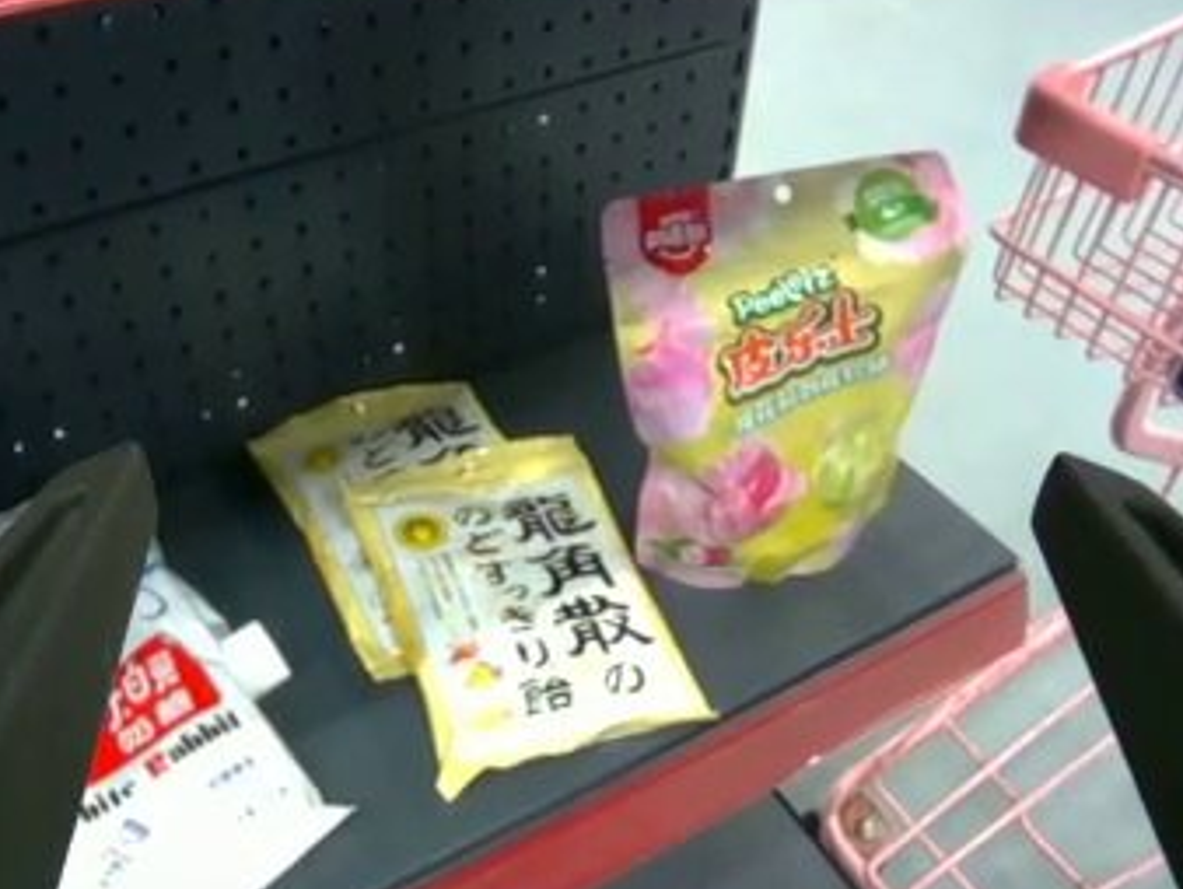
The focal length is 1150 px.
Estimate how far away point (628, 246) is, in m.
0.50
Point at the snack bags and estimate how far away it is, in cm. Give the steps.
Pixel: (782, 365)
Opposite edges: (776, 174), (823, 567)
Size in the image = √((823 - 776)² + (567 - 174)²) = 396 px
Real size ≈ 20.0 cm
Distance from the camera = focal length × real size / size in the image = 1150 × 20.0 / 396 = 58.1 cm
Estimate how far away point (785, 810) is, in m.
0.95
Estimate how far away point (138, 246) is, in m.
0.56
